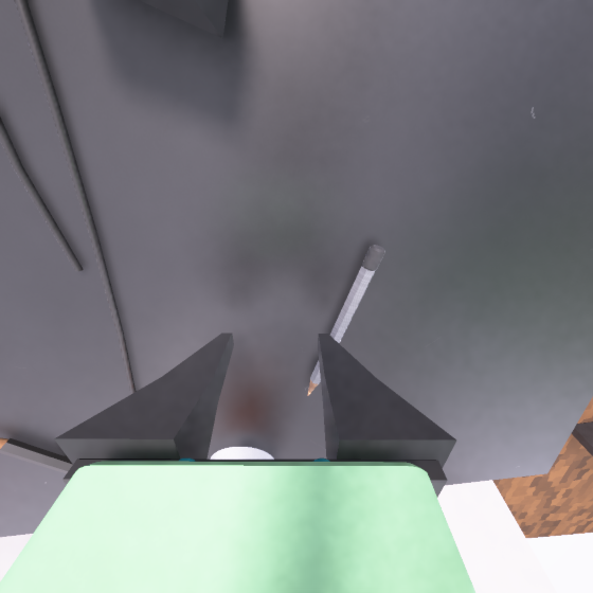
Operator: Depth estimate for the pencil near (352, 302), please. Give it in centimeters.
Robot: 13 centimetres
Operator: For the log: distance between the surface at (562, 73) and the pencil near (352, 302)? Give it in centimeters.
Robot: 11 centimetres
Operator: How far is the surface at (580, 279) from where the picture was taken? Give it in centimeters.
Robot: 14 centimetres
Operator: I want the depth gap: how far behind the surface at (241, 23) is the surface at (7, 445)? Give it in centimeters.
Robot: 12 centimetres
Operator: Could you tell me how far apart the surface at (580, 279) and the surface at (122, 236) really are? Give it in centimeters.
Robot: 23 centimetres
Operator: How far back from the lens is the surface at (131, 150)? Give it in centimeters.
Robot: 10 centimetres
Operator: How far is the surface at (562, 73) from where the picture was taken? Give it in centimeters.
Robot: 9 centimetres
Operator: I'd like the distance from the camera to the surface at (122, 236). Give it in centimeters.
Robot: 12 centimetres
